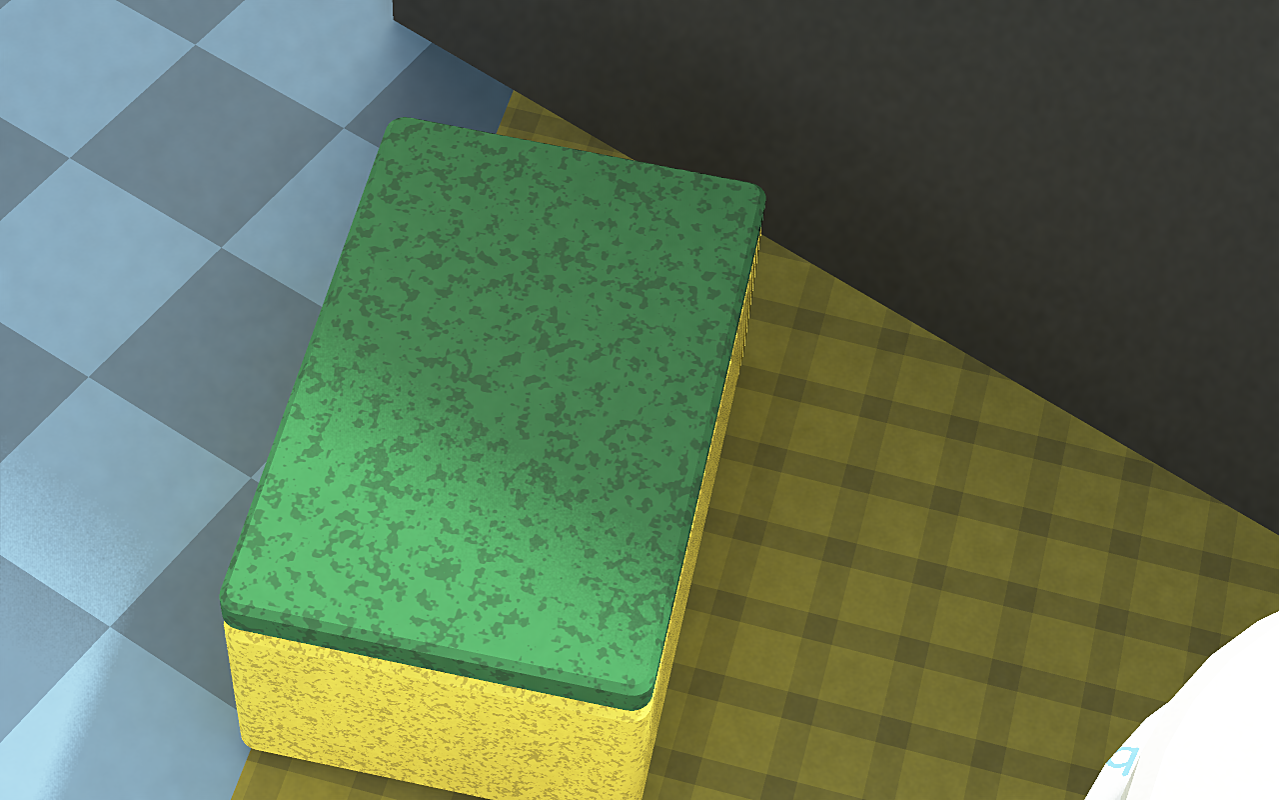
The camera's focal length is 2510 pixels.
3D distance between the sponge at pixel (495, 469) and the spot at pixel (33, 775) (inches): 3
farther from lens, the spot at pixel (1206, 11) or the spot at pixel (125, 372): spot at pixel (125, 372)
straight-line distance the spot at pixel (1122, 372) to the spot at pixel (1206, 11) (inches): 3
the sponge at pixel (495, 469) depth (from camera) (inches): 13
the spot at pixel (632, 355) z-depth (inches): 14
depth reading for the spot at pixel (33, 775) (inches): 14
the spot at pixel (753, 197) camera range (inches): 14
